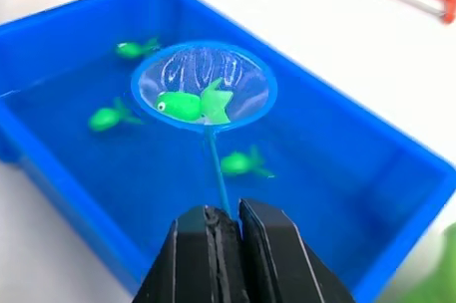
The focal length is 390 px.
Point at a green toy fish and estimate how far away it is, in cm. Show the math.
Position in the image: (183, 106)
Endpoints: (158, 96), (229, 102)
Apparent size = √((229 − 158)² + (102 − 96)²) = 71 px
Actual size ≈ 3.6 cm
Depth = focal length × actual size ÷ apparent size = 390 × 3.6 ÷ 71 = 19.8 cm
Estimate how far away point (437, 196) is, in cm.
25.0
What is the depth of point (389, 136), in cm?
27.3
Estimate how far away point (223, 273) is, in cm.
6.6
